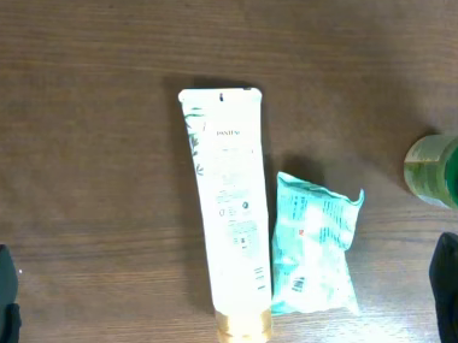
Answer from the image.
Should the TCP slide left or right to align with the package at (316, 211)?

Right.

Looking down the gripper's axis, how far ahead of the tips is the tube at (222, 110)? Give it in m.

0.241 metres.

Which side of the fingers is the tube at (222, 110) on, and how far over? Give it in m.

Right 0.007 metres.

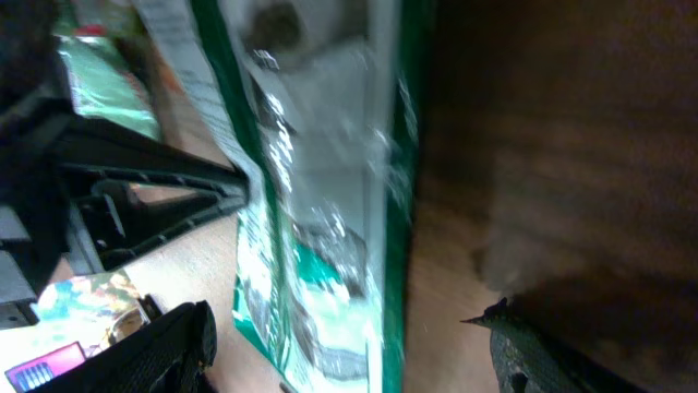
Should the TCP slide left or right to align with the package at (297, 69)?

Left.

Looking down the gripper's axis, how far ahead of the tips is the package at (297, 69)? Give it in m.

0.016 metres.

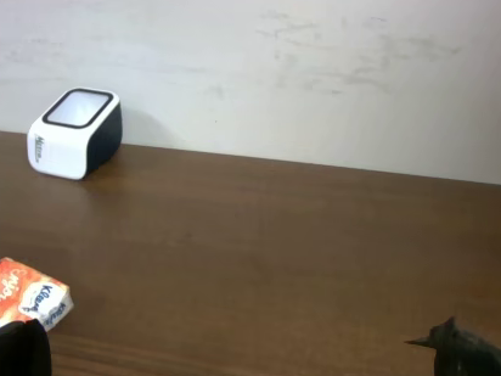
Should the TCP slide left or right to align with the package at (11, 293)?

Left.

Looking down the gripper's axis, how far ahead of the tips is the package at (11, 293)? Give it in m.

0.169 metres.

